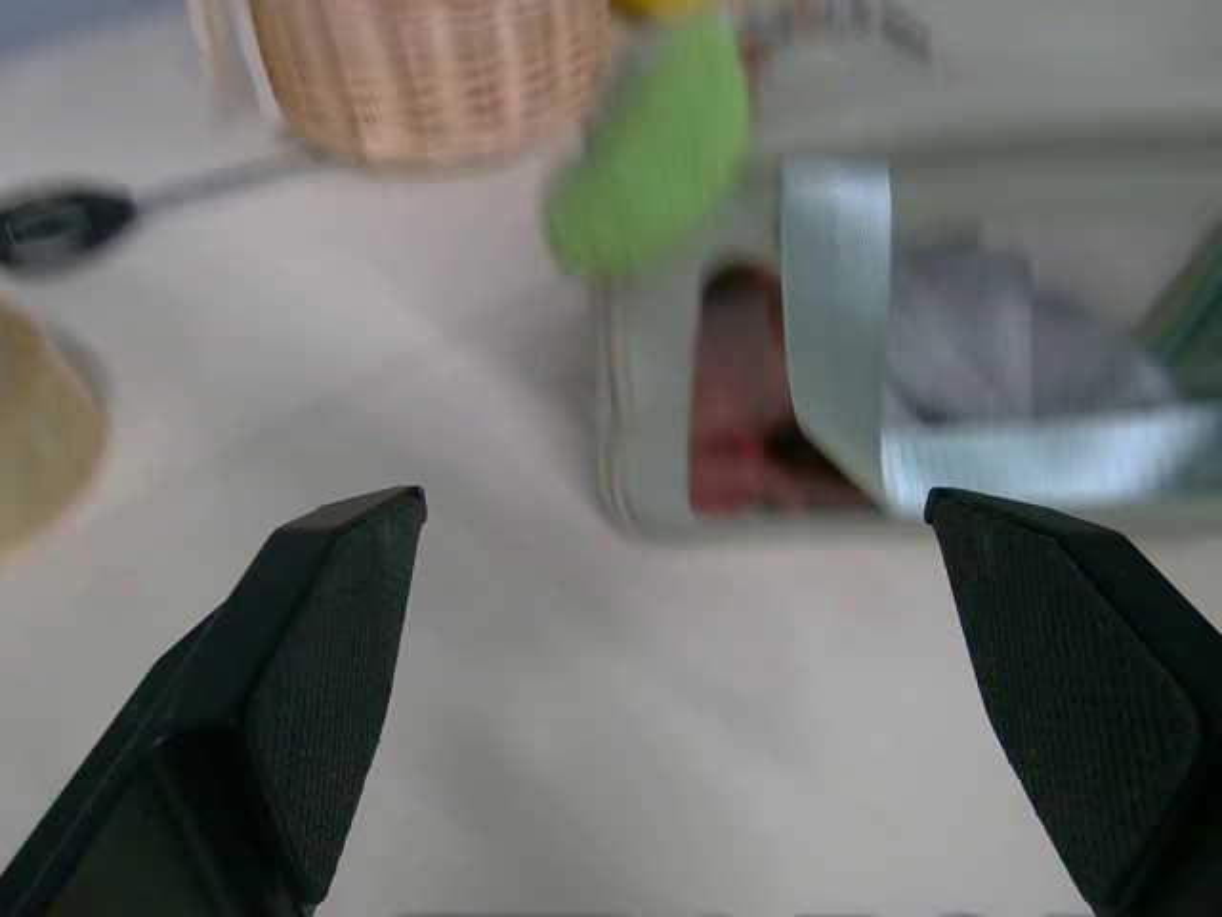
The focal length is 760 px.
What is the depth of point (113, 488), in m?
0.289
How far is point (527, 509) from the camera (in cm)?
28.2
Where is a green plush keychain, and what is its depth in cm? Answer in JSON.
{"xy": [659, 167], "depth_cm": 15.5}
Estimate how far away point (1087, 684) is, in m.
0.070
